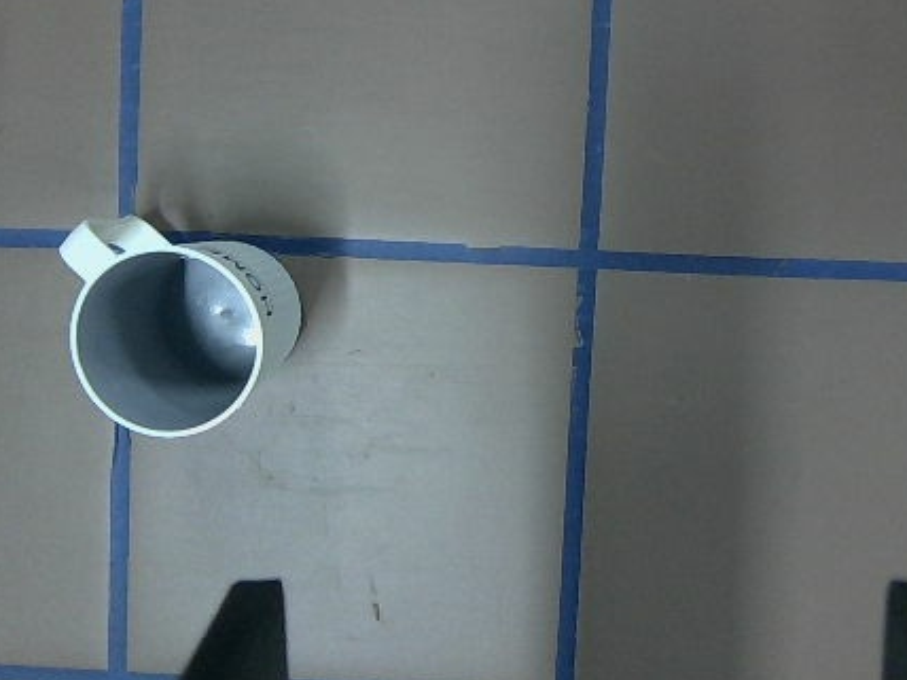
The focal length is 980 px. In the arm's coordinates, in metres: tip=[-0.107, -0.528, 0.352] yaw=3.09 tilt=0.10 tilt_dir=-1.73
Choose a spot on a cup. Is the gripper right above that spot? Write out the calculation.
Cup: at (181, 340)
Going straight down, the gripper lands at: (524, 349)
Error right in the image ≈ -0.182 m
Error up in the image ≈ 0.009 m
Image right, in the arm's axes = (cos(yaw), sin(yaw)) = (cos(3.09), sin(3.09)) = (-0.999, 0.052)
Image up, in the arm's axes = (-sin(yaw), cos(yaw)) = (-0.052, -0.999)
Move = error right × image right + error up × image up = -0.182 × (-0.999, 0.052) + 0.009 × (-0.052, -0.999) = (0.181, -0.018) m
New position = tip + move = (-0.107, -0.528) + (0.181, -0.018) = (0.074, -0.546) m
Length of the move = √(0.181² + (-0.018)²) = 0.182 m
Lined up (within 0.02 m)? 0.182 ≥ 0.02, so no
